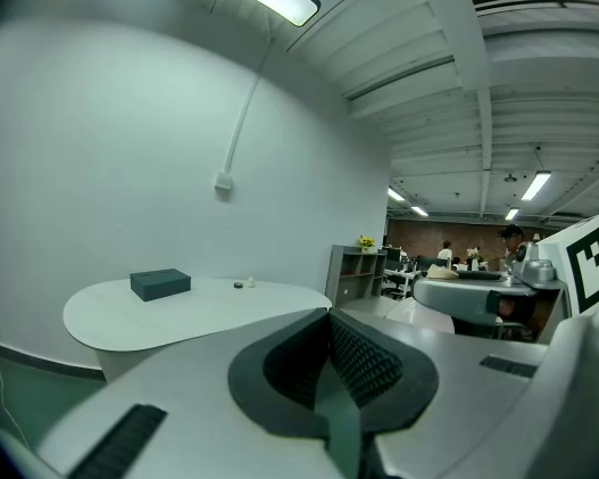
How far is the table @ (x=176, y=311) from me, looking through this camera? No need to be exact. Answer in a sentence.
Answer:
The photo places the table @ (x=176, y=311) at a depth of 0.6 meters.
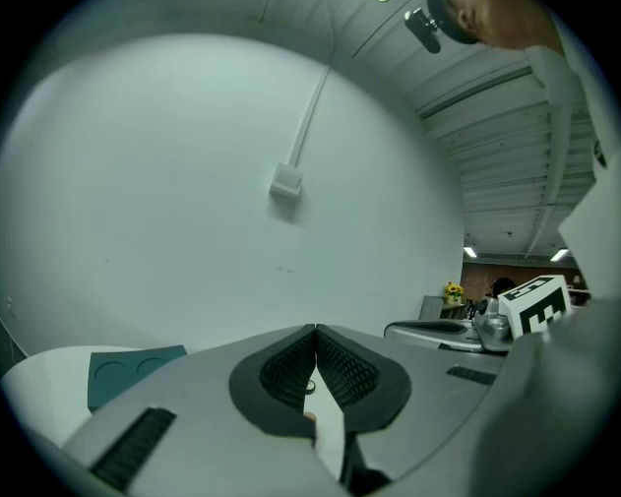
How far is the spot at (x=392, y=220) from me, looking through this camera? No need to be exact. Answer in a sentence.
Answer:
The photo places the spot at (x=392, y=220) at a depth of 0.7 meters.
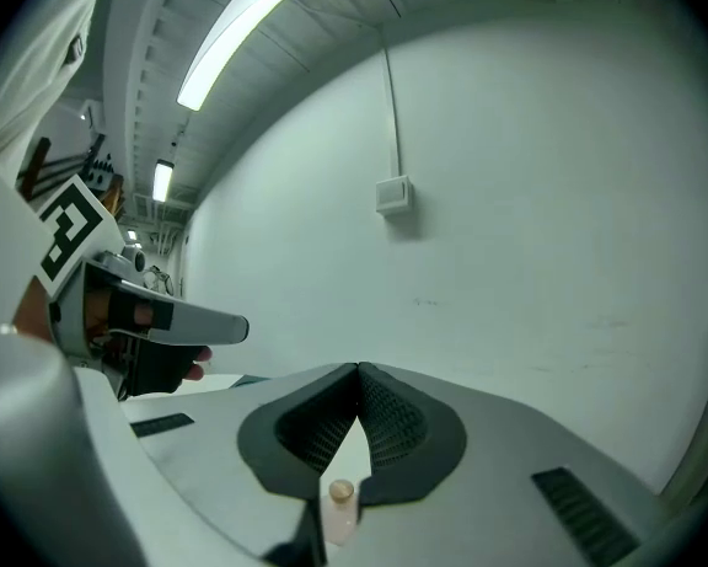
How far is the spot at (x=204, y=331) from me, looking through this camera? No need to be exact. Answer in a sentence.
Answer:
The photo places the spot at (x=204, y=331) at a depth of 0.1 meters.
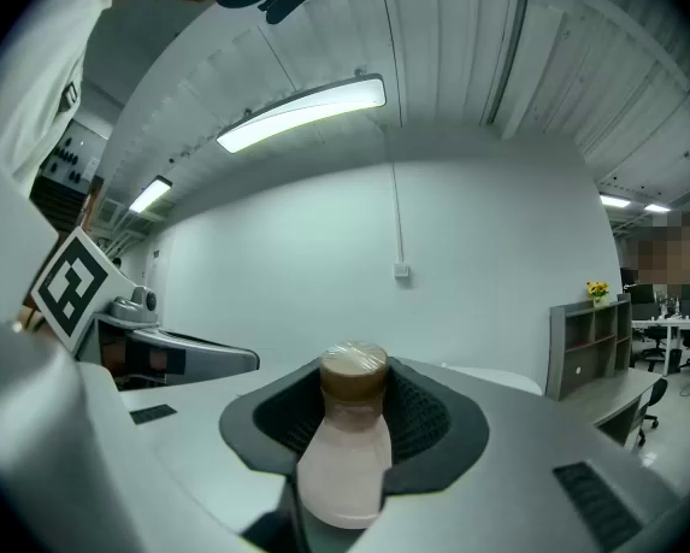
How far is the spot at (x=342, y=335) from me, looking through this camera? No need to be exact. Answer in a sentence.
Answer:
The photo places the spot at (x=342, y=335) at a depth of 1.2 meters.
